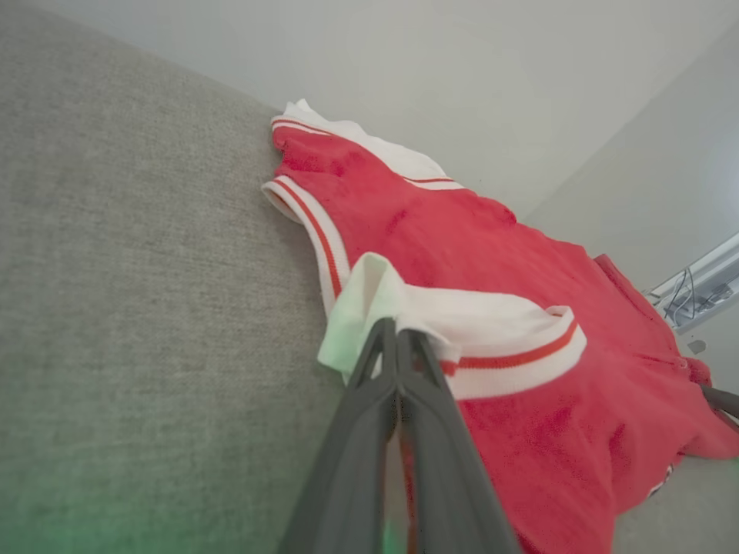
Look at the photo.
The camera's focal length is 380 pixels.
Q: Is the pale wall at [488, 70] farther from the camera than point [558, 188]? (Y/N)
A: N.
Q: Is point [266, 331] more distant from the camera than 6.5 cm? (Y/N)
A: Y.
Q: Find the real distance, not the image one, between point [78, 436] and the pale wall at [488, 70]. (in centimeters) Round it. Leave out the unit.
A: 52
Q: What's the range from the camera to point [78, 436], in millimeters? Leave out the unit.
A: 86
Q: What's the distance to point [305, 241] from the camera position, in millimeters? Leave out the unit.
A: 161
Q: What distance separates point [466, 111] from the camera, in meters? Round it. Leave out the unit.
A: 0.50
